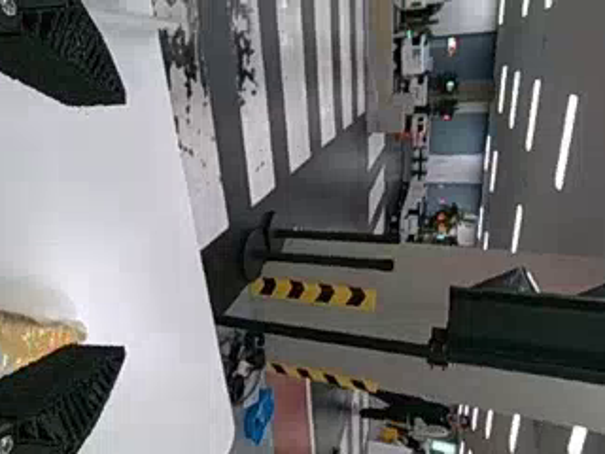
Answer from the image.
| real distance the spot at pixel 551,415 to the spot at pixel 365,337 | 150 cm |
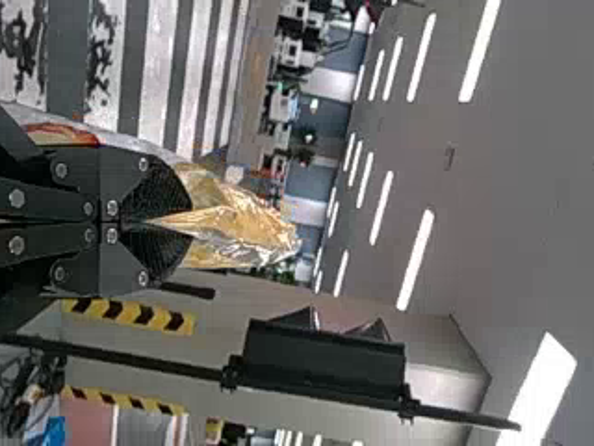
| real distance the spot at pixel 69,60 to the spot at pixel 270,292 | 193 cm |
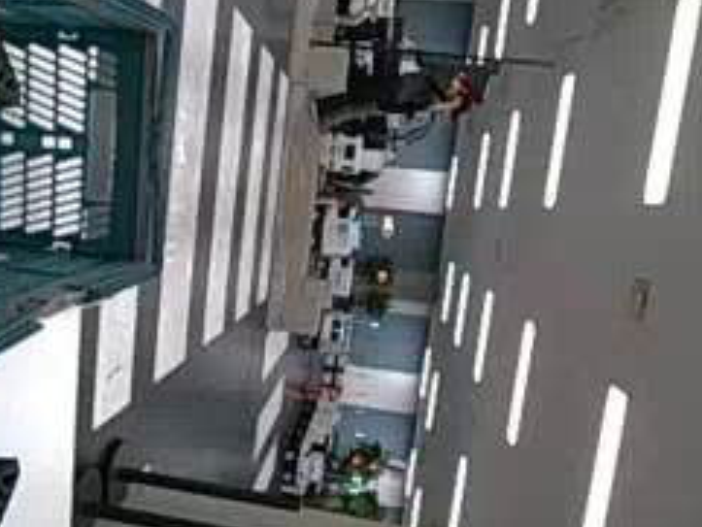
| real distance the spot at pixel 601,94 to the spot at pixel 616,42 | 40 cm |
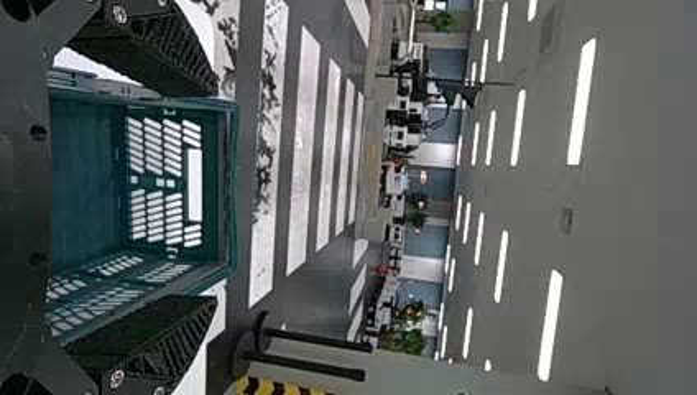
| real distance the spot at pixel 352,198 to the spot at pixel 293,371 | 385 cm |
